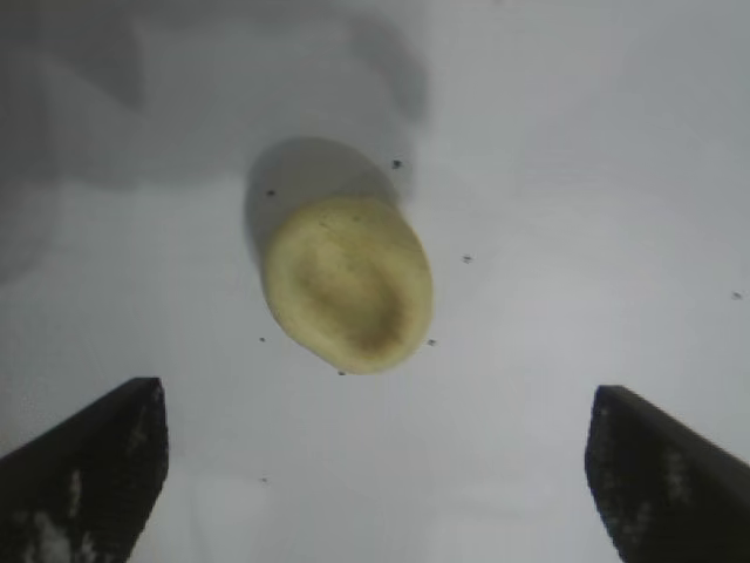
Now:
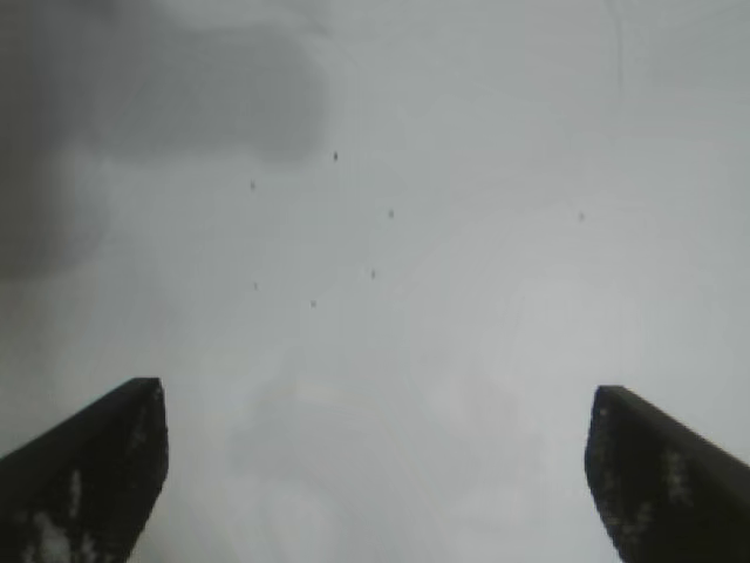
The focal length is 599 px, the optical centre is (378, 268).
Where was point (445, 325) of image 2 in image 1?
[513, 394]
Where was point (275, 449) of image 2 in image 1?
[264, 531]
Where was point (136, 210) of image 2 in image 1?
[94, 195]
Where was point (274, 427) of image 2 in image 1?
[266, 503]
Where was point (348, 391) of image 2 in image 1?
[370, 466]
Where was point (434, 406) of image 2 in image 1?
[482, 495]
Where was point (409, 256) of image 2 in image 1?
[477, 298]
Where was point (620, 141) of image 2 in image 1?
out of view
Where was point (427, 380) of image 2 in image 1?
[477, 462]
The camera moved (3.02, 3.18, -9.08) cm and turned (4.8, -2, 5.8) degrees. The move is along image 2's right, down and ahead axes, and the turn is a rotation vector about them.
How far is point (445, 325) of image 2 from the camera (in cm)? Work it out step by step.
Same point in image 1: (513, 394)
Lens distortion: small
Without the rotation = (513, 394) rotated by (-4.8, 2, -5.8) degrees = (553, 433)
Shift in x = 553 - 445 = 108 px
Pixels from centre = 553 - 378 = 175 px
Depth = (focal length * move right - pixels from centre * move ahead) / shift = (599 * 3.02 - 175 * (-9.08)) / 108 = (1808.98 - (-1589)) / 108 = 3397.98 / 108 = 31.5 cm
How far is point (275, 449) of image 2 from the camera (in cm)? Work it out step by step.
Same point in image 1: (264, 531)
Lens distortion: small
Without the rotation = (264, 531) rotated by (-4.8, 2, -5.8) degrees = (312, 601)
Shift in y = 601 - 449 = 152 px
Pixels from centre = 601 - 268 = 333 px
Depth = (focal length * move down - pixels from centre * move ahead) / shift = (599 * 3.18 - 333 * (-9.08)) / 152 = (1904.82 - (-3023.64)) / 152 = 4928.46 / 152 = 32.4 cm
